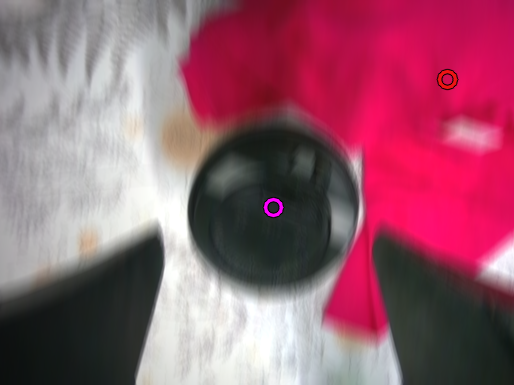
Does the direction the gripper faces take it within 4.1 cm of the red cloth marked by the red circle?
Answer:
No
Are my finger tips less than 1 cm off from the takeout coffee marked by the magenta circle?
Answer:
No
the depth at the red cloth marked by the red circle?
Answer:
20.3 cm
